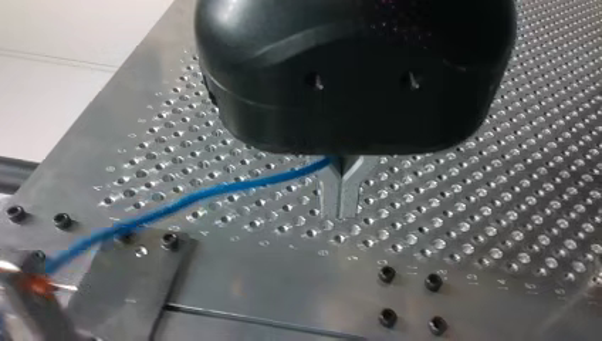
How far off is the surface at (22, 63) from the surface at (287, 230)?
Straight-line distance, the surface at (287, 230) to the surface at (22, 63): 1.66 m.
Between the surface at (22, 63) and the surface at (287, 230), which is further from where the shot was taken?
Checking the surface at (287, 230) against the surface at (22, 63), the farther from the camera turns out to be the surface at (22, 63).
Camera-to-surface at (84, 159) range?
From the lens, the surface at (84, 159) is about 0.32 m away.
